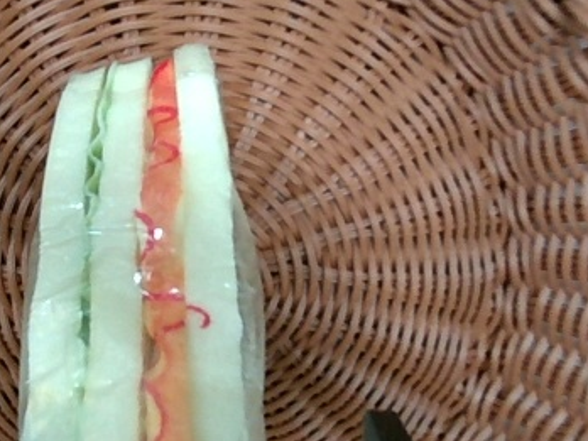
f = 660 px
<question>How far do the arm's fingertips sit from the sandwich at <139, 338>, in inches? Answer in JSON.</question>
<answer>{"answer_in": 1.3}</answer>
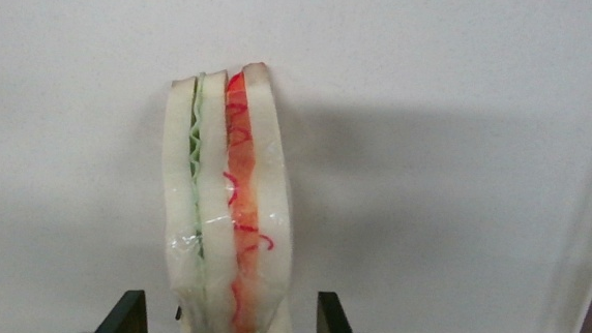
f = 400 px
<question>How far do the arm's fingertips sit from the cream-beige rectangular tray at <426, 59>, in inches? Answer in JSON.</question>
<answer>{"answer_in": 5.6}</answer>
